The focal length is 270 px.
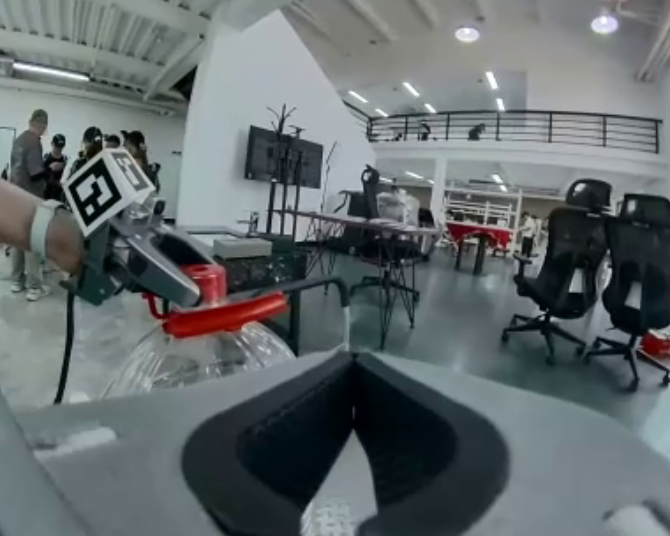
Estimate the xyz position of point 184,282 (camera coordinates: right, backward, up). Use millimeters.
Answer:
(-149, -251, -18)

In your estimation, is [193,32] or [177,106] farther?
[177,106]

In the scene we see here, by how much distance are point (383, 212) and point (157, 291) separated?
3.608m

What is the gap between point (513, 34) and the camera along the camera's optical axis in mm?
4016

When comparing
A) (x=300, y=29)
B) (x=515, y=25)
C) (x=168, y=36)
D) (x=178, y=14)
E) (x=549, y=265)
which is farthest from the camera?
(x=300, y=29)

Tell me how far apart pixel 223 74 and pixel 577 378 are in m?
3.567

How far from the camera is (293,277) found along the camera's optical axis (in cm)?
136.6

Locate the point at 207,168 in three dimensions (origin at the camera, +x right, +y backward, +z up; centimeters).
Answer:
(-121.3, -226.3, 89.5)

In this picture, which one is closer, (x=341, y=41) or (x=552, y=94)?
(x=552, y=94)

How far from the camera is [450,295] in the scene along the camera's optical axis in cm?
271.6

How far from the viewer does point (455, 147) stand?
5513mm

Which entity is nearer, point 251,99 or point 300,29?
point 251,99

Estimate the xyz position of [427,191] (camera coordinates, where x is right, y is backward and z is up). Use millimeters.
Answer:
(2401, -6423, 1956)

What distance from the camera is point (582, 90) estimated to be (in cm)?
357.4

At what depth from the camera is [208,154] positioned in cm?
222.6

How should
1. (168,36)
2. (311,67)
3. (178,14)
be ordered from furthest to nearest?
(311,67) → (168,36) → (178,14)

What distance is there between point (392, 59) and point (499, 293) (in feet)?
22.331

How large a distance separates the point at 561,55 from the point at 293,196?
22.256ft

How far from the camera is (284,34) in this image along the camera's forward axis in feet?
9.469

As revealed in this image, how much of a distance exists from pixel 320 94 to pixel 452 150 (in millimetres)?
3632

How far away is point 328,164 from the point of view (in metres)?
4.170

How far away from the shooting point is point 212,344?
23.3cm

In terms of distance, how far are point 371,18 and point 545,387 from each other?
25.599 ft
